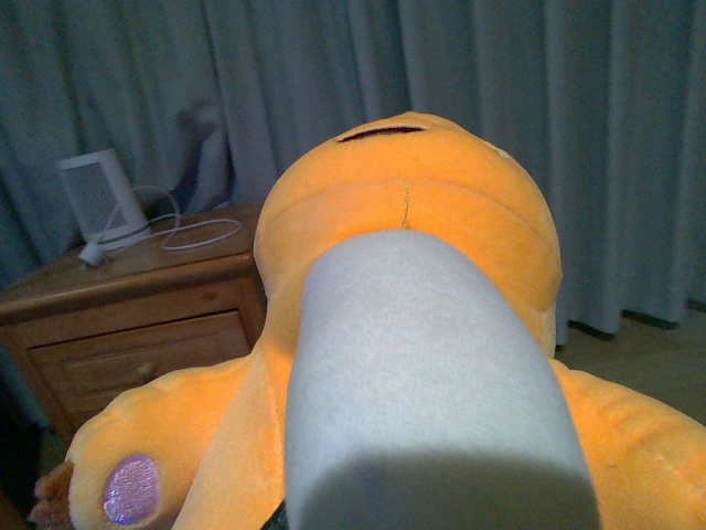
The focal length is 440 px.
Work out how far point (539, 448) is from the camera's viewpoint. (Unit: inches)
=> 3.2 inches
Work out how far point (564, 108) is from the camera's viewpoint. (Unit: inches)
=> 34.6 inches
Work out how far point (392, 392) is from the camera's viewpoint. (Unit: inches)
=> 3.3 inches
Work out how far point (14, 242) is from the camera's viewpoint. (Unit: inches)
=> 39.8 inches
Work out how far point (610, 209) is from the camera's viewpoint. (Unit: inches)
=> 36.6 inches
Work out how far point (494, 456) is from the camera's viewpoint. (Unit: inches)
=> 3.0 inches
